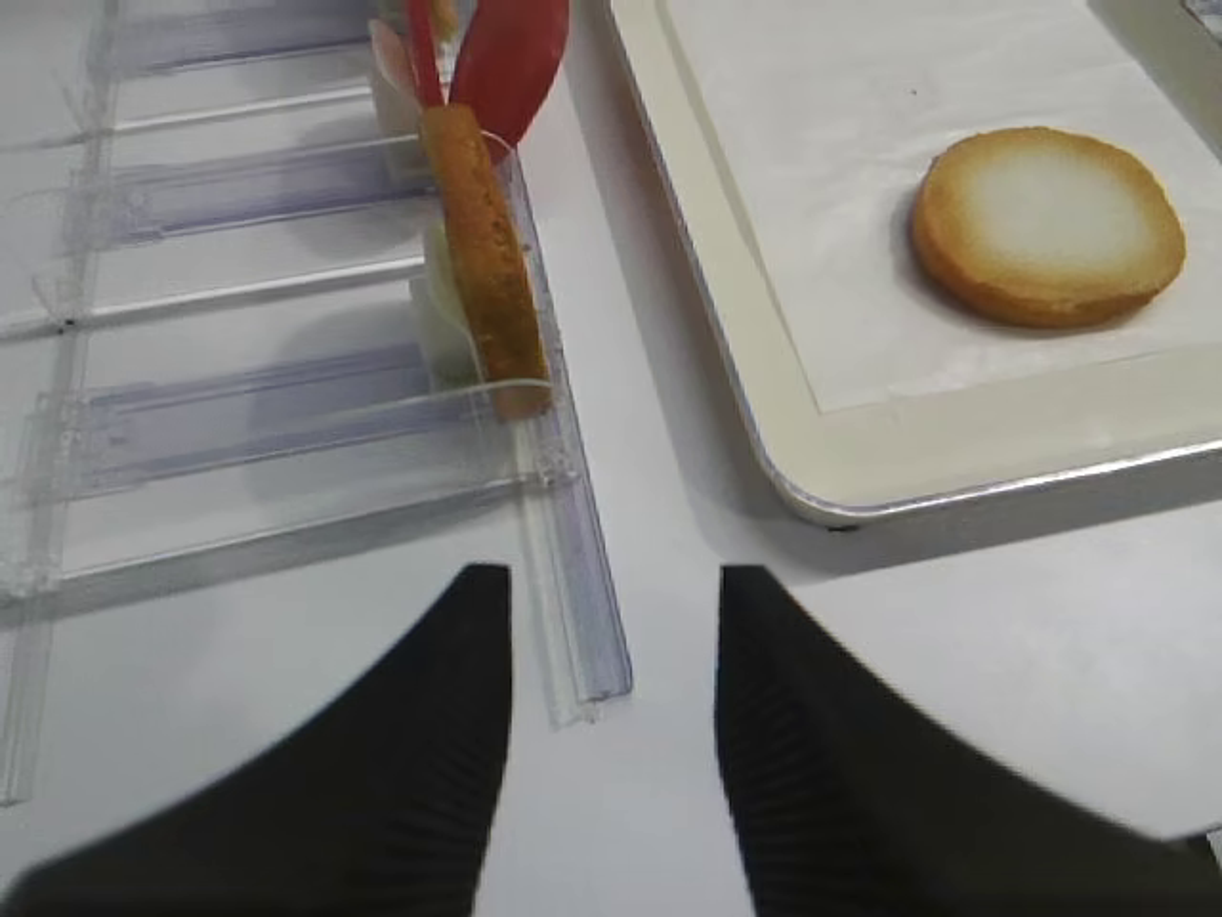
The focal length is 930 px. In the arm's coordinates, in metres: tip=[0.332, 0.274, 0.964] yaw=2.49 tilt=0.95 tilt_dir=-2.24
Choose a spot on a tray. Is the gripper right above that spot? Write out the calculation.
Tray: pixel (1110, 419)
Where the gripper would land: (606, 842)
Offset right in the image ≈ 0.176 m
Offset up in the image ≈ 0.132 m
Image right, in the arm's axes = (cos(yaw), sin(yaw)) = (cos(2.49), sin(2.49)) = (-0.795, 0.606)
Image up, in the arm's axes = (-sin(yaw), cos(yaw)) = (-0.606, -0.795)
Move = offset right * image right + offset up * image up = 0.176 * (-0.795, 0.606) + 0.132 * (-0.606, -0.795) = (-0.220, 0.002) m
Target = tip + move = (0.332, 0.274) + (-0.220, 0.002) = (0.112, 0.276) m
Length of the move = sqrt((-0.220)^2 + 0.002^2) = 0.220 m
Lined up (within 0.02 m)? 0.220 >= 0.02, so no
